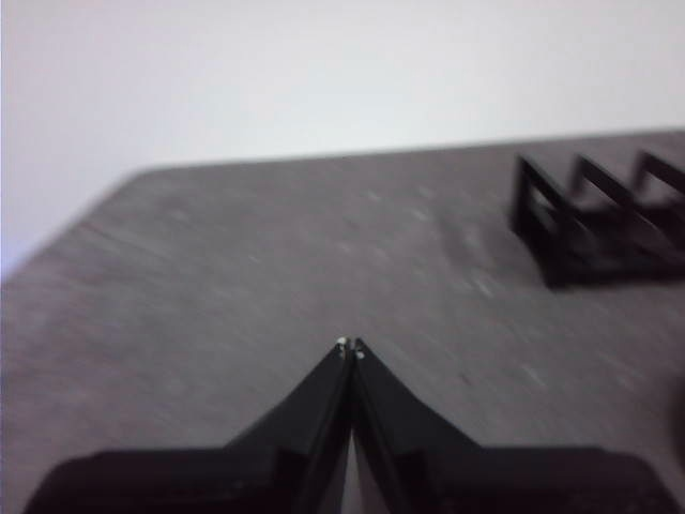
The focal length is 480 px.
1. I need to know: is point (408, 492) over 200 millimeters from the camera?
No
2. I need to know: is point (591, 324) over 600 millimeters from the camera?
No
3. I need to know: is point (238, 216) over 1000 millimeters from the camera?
No
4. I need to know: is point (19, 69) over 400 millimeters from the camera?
Yes
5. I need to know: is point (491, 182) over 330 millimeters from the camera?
Yes
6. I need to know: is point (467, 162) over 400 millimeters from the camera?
Yes
